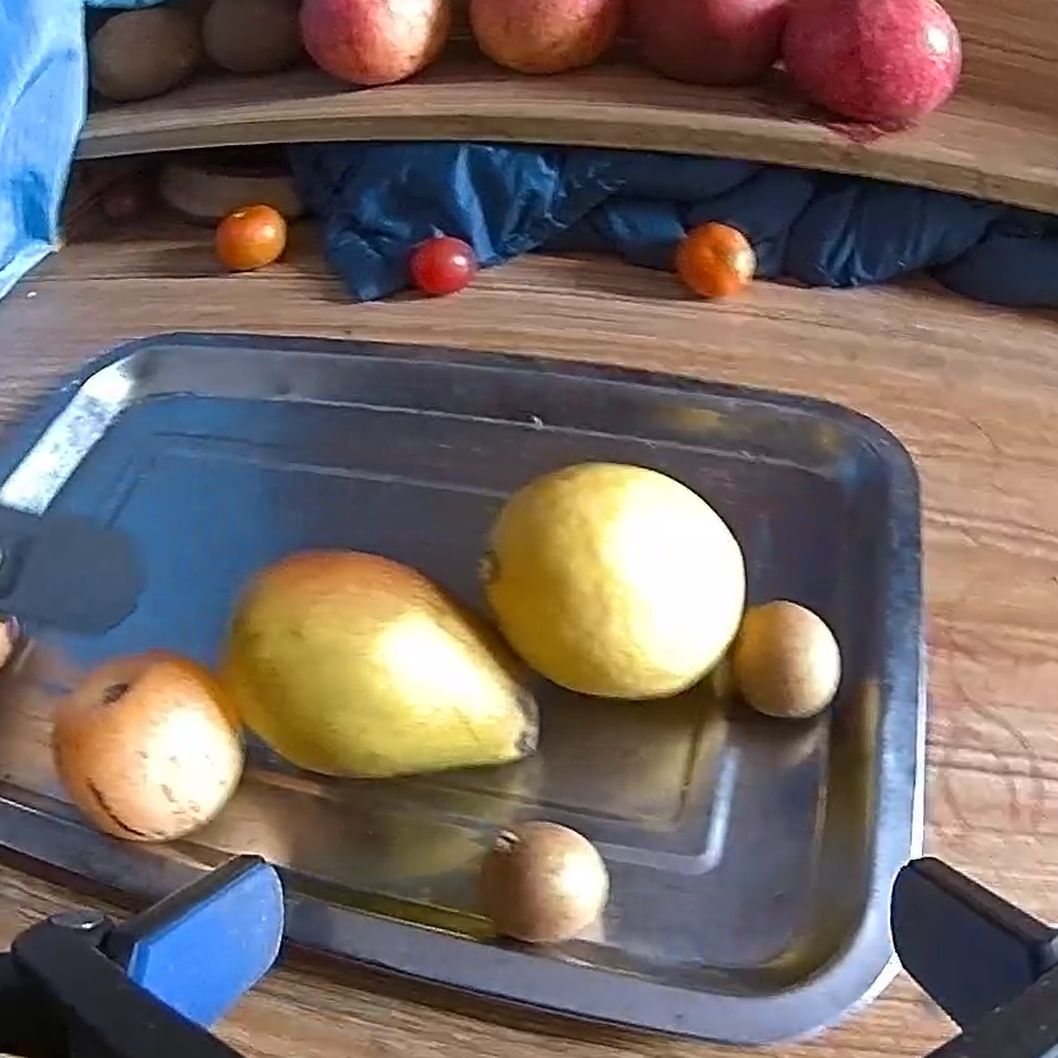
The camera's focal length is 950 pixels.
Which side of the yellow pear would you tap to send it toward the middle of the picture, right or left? Left
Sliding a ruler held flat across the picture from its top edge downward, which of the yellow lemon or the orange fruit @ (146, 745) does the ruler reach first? The yellow lemon
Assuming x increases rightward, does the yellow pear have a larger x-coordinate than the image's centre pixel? No
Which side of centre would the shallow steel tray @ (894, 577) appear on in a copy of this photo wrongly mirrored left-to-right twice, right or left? Right
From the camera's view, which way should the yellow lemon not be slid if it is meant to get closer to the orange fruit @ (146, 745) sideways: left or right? Right
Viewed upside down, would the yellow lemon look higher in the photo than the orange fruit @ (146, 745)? No
